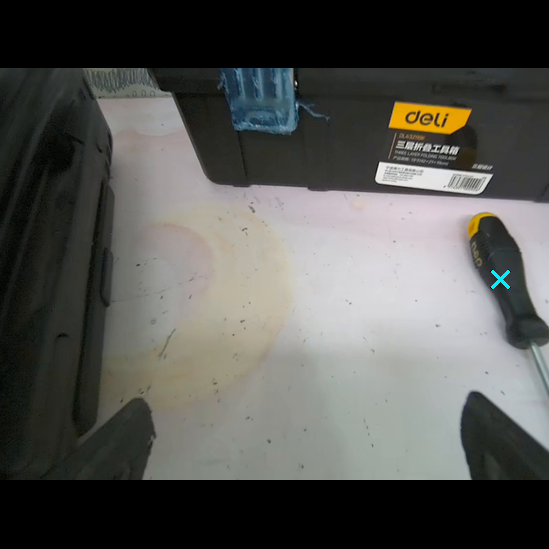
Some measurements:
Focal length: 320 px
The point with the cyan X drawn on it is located 0.162 metres from the end effector's fingertips.
